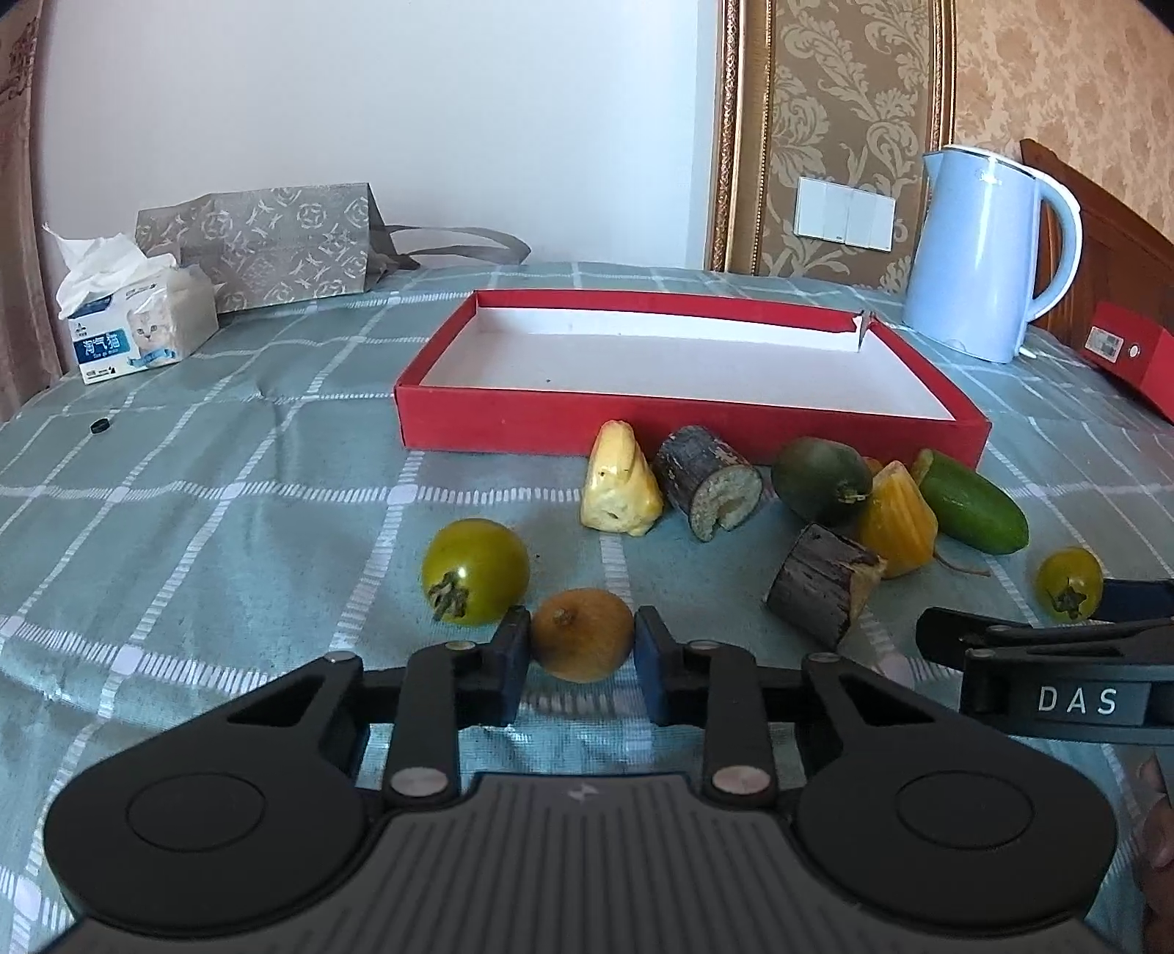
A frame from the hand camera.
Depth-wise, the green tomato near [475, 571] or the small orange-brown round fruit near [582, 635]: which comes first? The small orange-brown round fruit
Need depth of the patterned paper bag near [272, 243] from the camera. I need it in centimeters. 45.6 cm
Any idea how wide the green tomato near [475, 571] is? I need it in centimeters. 3.3 cm
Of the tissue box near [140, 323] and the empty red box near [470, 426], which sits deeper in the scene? The tissue box
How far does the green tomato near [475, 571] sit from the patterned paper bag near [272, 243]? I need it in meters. 0.496 m
